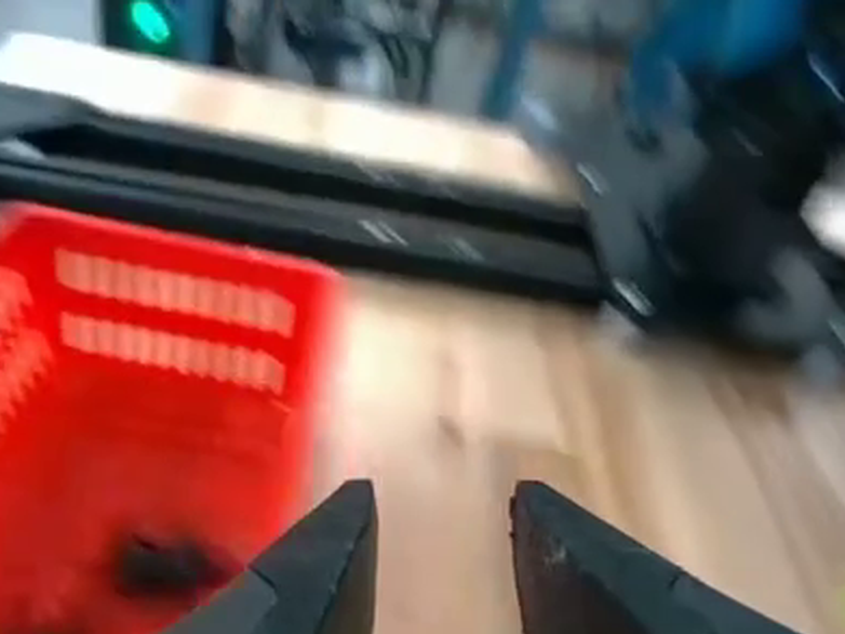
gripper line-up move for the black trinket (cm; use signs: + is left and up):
(7.6, -6.0)
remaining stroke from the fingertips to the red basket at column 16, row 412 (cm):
11.9
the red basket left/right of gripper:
left
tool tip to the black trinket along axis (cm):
7.5
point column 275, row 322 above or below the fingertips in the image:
above
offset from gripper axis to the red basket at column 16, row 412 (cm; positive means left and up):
(13.4, -2.9)
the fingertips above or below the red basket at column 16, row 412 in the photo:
below
